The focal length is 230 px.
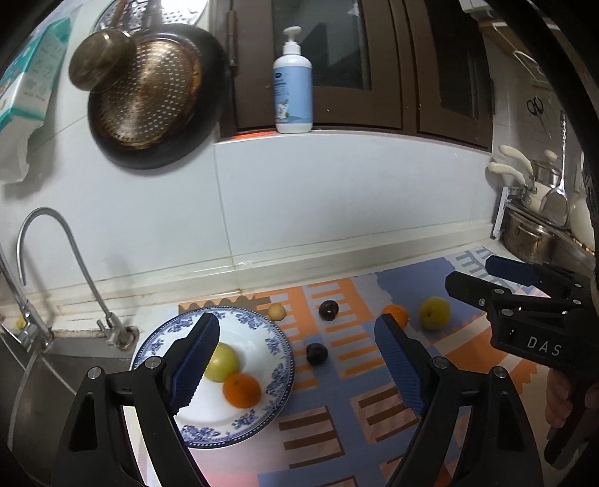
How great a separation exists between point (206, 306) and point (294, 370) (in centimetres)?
18.0

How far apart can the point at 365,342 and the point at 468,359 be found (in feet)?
0.501

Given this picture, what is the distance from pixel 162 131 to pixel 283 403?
341 millimetres

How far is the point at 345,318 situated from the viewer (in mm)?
319

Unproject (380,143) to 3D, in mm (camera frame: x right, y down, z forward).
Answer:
(139, -186, 335)

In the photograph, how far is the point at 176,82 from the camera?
0.191 m

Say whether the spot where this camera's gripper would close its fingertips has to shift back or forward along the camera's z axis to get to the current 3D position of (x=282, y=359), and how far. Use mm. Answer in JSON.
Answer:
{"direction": "forward", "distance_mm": 121}

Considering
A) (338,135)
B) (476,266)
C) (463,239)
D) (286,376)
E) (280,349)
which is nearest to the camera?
(286,376)

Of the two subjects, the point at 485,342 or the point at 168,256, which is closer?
the point at 485,342

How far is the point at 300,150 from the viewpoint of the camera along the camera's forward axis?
316mm

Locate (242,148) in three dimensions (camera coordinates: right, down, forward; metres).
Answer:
(-0.078, -0.150, 0.295)

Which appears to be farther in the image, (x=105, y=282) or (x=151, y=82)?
(x=105, y=282)

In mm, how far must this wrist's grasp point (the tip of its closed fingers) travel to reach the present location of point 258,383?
136

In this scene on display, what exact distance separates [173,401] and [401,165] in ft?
1.434

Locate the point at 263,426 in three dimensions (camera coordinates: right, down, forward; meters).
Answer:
(-0.032, 0.165, 0.175)

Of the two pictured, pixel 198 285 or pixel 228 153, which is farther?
pixel 198 285

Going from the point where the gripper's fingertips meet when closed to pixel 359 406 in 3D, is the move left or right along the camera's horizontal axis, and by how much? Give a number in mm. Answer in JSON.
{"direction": "right", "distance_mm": 67}

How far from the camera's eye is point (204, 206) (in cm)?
32.2

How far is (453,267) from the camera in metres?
0.404

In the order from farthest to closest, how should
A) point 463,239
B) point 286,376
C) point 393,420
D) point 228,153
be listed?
point 463,239 → point 228,153 → point 286,376 → point 393,420

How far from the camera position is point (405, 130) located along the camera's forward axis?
15.67 inches

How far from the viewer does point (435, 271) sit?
39.7 cm

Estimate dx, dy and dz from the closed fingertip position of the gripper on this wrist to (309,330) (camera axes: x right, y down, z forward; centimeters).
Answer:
(1.8, 6.9, 17.5)

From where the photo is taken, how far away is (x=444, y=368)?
0.065 meters

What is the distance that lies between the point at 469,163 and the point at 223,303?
598 mm

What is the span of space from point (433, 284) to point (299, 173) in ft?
1.000

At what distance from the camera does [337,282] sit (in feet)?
1.270
